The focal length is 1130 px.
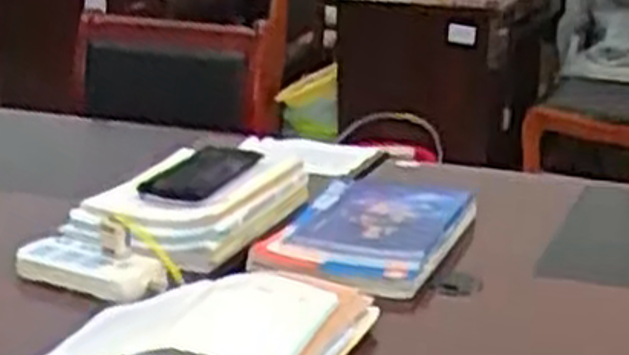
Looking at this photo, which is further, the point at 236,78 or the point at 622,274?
the point at 236,78

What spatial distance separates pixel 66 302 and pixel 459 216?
498 millimetres

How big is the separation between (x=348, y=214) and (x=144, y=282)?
278 millimetres

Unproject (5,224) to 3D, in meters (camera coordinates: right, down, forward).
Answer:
(-0.402, 0.060, 1.539)

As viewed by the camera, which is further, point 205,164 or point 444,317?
point 205,164

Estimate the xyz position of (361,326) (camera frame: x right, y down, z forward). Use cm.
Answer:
(5.2, 16.1, 122.8)

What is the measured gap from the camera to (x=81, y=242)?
1470 millimetres

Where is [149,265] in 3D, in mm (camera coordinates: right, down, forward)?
(-199, 107, 1412)

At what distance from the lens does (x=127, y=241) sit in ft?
4.758

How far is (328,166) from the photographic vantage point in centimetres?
187.1

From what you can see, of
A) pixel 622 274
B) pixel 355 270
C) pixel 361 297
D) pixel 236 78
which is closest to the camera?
pixel 361 297

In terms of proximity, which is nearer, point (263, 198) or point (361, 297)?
point (361, 297)

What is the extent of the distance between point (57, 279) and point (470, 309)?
512 millimetres

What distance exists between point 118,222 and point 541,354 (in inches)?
22.54

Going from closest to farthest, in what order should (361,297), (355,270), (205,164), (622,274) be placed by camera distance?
(361,297) < (355,270) < (622,274) < (205,164)

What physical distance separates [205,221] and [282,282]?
25.5cm

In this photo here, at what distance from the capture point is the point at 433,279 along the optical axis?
1.351 m

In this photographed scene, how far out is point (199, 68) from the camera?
240.6cm

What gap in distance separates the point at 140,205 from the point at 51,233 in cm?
13.3

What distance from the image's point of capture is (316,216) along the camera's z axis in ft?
5.064

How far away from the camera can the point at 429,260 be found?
1.384 metres

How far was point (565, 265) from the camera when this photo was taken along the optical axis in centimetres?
171.5

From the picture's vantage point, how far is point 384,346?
130.4cm
